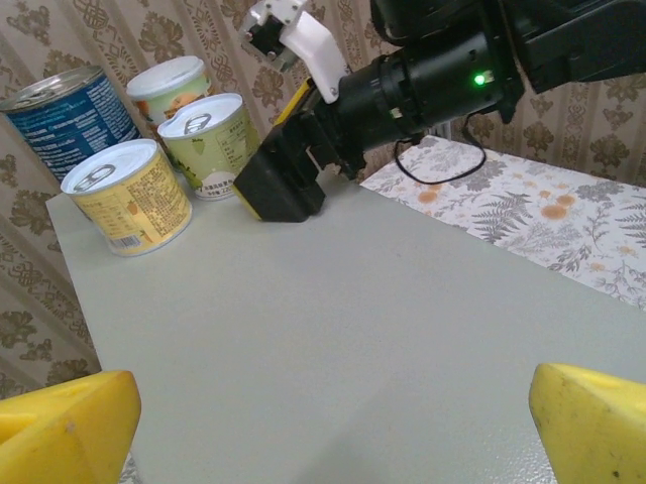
Relative to the end effector, the blue can at [71, 115] falls on the left.
Right now, the yellow can at [124, 187] is 0.242 m from the gripper tips.
The blue can at [71, 115] appears at a camera distance of 0.301 m.
For the jaws to point directly at the blue can at [71, 115], the camera frame direction is up.
